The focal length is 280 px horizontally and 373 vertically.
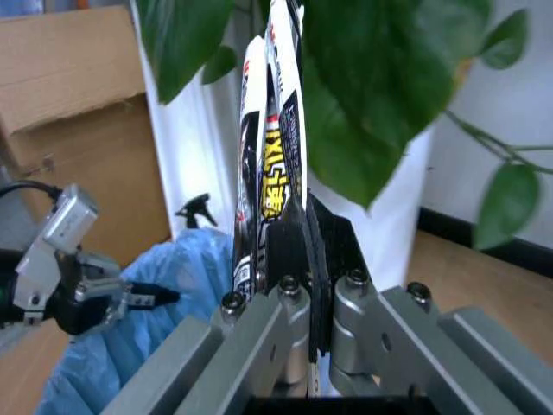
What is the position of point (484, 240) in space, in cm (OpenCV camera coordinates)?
(24.9, 2.7, 32.9)

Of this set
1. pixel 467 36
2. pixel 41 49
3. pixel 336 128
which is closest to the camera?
pixel 467 36

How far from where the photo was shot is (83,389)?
0.258 metres

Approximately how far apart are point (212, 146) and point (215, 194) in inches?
4.13

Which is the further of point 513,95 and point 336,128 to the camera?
point 513,95

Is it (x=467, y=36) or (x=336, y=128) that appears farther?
(x=336, y=128)

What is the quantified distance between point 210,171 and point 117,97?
26.6 cm

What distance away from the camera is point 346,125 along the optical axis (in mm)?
329

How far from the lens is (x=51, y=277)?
0.256 m

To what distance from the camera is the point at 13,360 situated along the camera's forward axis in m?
0.683

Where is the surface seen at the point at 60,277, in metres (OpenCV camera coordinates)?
(-0.201, 0.048, 0.260)

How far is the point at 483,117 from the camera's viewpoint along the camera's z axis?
0.723 m

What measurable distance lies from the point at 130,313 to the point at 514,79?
0.874m

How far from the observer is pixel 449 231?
85.0cm

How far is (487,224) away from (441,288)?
0.461 meters

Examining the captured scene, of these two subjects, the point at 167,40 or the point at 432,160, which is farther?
the point at 432,160

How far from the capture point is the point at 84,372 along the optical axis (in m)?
0.264

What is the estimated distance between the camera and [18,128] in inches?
23.39

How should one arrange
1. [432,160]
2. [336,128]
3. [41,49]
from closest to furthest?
[336,128], [41,49], [432,160]

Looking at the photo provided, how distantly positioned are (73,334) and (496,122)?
36.17 inches

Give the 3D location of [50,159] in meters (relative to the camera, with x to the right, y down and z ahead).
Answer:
(-0.543, -0.093, 0.672)

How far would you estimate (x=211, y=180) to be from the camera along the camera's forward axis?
2.515ft

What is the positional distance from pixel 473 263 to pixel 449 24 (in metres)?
0.722
